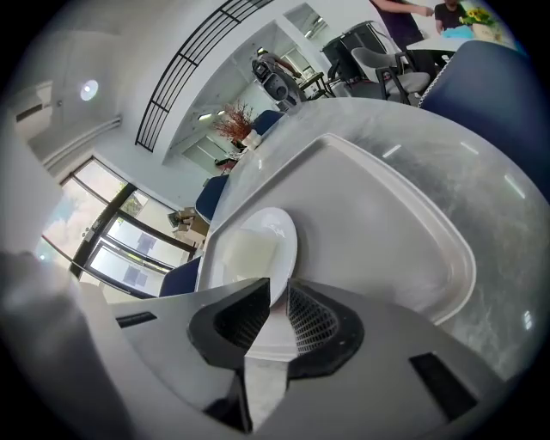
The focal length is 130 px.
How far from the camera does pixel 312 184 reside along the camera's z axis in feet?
0.599

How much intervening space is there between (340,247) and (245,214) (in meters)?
0.221

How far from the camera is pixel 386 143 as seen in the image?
0.429 feet

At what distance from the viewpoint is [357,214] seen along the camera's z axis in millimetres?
117

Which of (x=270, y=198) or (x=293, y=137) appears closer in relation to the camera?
(x=270, y=198)

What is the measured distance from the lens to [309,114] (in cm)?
37.4

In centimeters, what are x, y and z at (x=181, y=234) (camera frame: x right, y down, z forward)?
(-246.1, 47.4, 290.0)

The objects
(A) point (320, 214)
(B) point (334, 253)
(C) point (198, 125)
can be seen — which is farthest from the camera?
(C) point (198, 125)

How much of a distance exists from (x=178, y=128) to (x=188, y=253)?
3684 millimetres

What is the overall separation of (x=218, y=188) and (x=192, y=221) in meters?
2.784

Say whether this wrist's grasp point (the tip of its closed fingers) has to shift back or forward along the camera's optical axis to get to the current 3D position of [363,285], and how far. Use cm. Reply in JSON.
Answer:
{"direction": "back", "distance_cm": 2.2}

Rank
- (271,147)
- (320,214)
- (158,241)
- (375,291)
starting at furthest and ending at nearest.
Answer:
(158,241), (271,147), (320,214), (375,291)

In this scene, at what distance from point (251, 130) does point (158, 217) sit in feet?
13.135

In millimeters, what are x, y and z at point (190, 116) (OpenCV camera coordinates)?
(-2617, -3004, 2908)

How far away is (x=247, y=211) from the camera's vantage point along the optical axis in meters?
0.290

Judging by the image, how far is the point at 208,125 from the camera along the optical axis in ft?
14.508

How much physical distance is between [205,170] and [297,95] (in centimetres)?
442.2

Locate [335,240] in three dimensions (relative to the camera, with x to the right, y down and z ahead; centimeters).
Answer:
(5.8, 2.4, 12.2)

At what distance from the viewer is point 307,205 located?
0.561ft

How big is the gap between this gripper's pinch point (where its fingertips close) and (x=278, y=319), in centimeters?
5.4

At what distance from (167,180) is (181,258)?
2483mm

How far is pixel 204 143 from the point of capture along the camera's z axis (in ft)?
15.738

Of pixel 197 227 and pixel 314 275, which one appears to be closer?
pixel 314 275

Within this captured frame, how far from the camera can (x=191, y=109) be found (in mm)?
2655

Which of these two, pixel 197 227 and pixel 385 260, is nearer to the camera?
pixel 385 260

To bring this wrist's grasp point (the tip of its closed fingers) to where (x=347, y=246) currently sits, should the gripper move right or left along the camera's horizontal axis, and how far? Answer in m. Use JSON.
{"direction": "right", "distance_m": 0.072}

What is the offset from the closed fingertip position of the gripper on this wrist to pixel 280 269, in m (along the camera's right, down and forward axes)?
(0.011, 0.010, 0.039)
